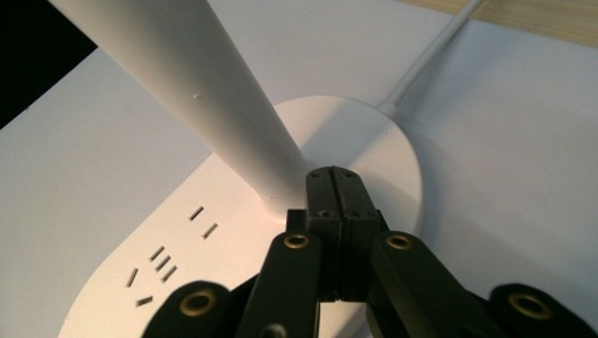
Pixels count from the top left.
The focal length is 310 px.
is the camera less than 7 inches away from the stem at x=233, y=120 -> Yes.
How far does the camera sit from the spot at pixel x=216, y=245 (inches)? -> 5.0 inches.
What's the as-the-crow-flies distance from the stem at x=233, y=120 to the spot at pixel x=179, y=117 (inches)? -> 0.5 inches.
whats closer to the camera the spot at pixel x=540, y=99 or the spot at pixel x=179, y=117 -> The spot at pixel x=179, y=117.
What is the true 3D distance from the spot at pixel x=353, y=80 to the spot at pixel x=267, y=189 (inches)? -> 4.5 inches.
